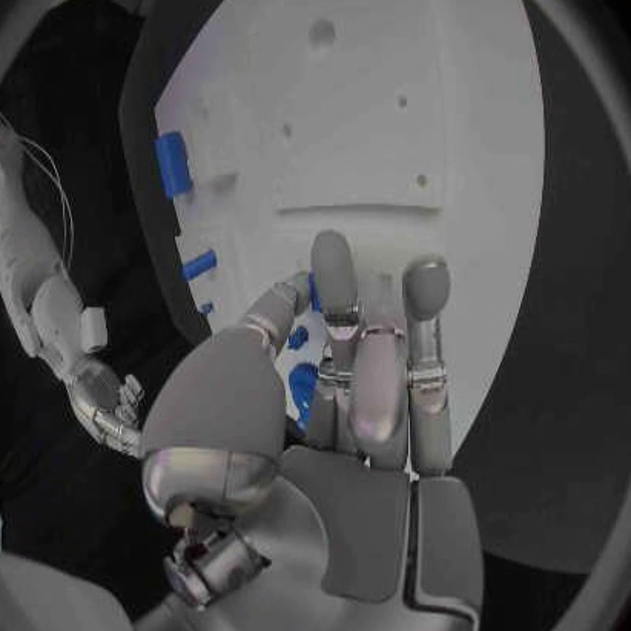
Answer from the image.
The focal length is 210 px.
Prompt: If I'm looking through this camera, how far away is the point at [264, 114]?
Response: About 11.7 cm

Prompt: If I'm looking through this camera, how far away is the point at [246, 231]?
Response: About 17.8 cm

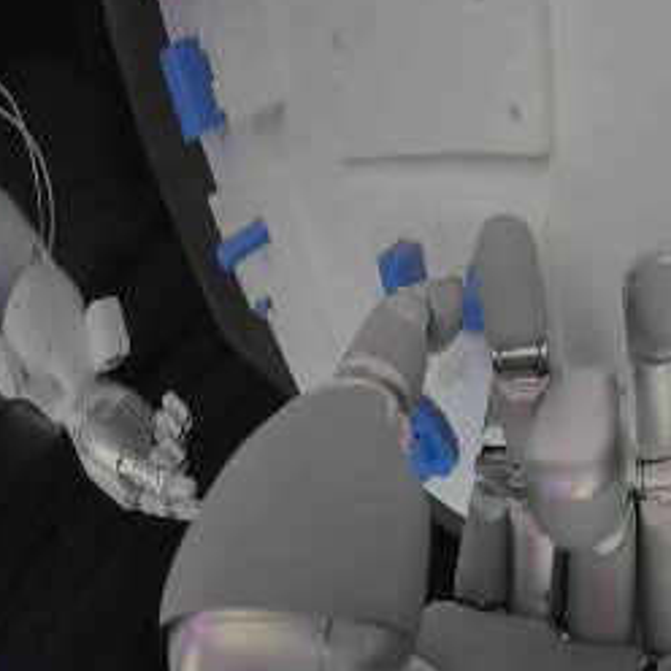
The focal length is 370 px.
Prompt: If I'm looking through this camera, how far away is the point at [631, 188]?
Response: About 8.7 cm

Prompt: If I'm looking through this camera, how far away is the point at [320, 174]?
Response: About 21.0 cm

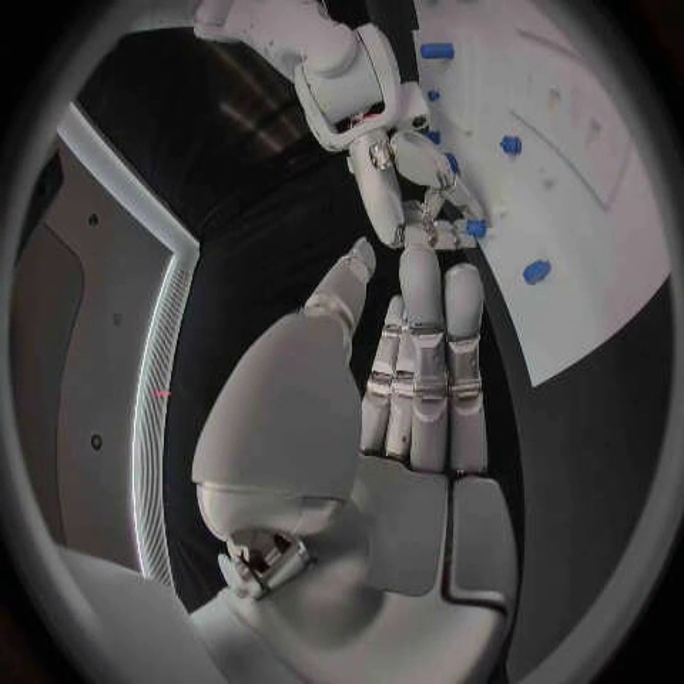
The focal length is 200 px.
Prompt: If I'm looking through this camera, how far away is the point at [255, 191]?
Response: About 126.2 cm

Prompt: If I'm looking through this camera, how far away is the point at [214, 315]?
Response: About 102.3 cm

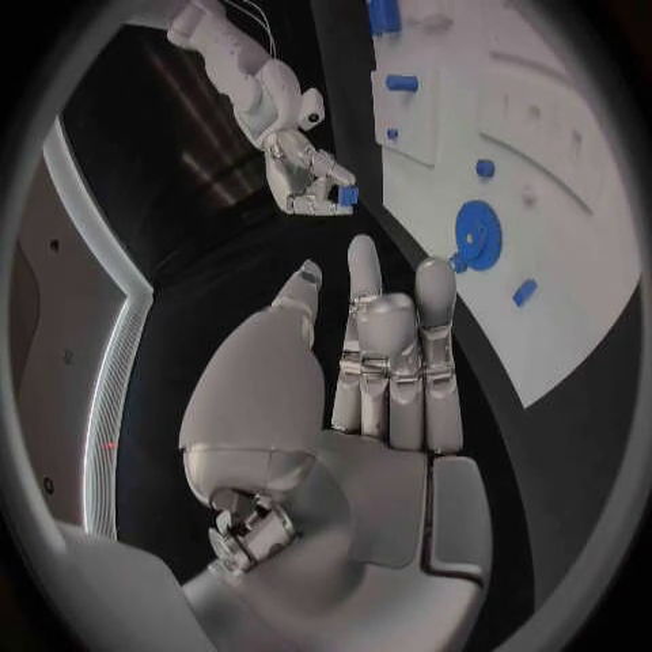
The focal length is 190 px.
Prompt: If I'm looking through this camera, how far away is the point at [219, 213]?
Response: About 115.9 cm

Prompt: If I'm looking through this camera, how far away is the point at [262, 201]?
Response: About 123.5 cm

